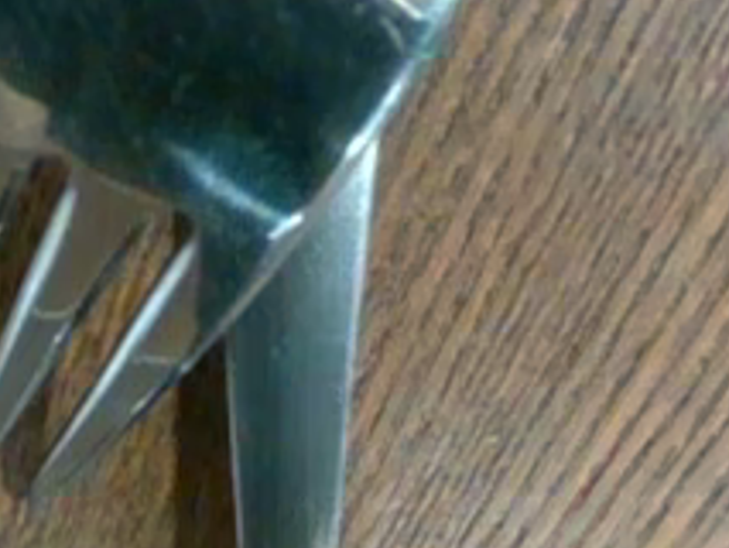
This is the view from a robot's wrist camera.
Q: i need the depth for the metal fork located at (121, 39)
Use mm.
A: 61
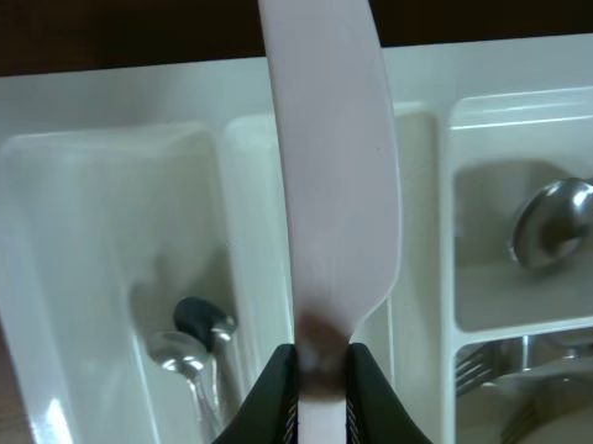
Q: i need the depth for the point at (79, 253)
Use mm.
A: 193
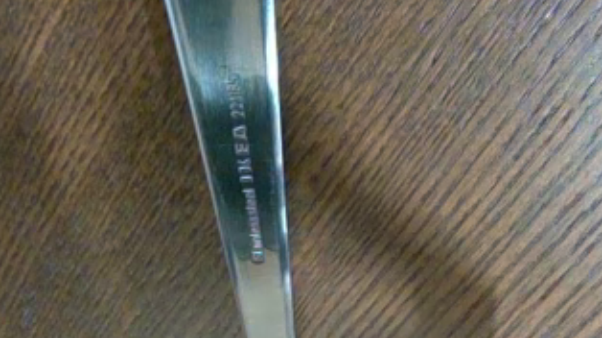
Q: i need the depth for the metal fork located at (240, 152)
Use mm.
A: 104
